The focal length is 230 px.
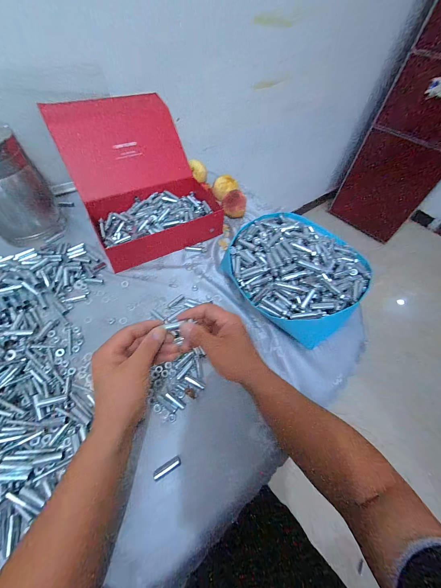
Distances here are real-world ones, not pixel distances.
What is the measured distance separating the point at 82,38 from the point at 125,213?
1.530 ft

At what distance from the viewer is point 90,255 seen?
54.6cm

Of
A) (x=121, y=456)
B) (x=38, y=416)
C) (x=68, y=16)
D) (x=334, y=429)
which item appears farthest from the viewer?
(x=68, y=16)

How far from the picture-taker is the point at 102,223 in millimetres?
576

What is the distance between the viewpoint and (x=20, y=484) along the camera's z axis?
1.018 feet

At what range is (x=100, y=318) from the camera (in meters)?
0.461

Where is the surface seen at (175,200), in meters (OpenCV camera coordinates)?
(-0.123, -0.254, 0.611)

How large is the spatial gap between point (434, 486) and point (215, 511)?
56.5cm

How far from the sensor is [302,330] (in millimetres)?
462

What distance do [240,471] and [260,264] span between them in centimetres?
35.0

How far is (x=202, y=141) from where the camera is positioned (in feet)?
2.796

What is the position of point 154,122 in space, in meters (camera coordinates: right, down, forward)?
(-0.177, -0.462, 0.607)

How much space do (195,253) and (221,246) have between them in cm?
7.1

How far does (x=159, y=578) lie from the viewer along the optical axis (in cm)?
28.7

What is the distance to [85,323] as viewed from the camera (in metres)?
0.453

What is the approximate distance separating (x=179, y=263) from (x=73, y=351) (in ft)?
0.945

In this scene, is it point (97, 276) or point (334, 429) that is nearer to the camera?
point (334, 429)

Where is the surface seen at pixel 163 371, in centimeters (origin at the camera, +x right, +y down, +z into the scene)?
(-10.2, 14.0, 40.6)

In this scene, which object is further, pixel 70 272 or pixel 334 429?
pixel 70 272

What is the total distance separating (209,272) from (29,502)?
0.466 m

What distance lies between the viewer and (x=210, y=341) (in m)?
0.301

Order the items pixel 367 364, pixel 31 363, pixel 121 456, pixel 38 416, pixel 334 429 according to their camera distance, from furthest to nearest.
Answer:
pixel 367 364 → pixel 31 363 → pixel 38 416 → pixel 334 429 → pixel 121 456
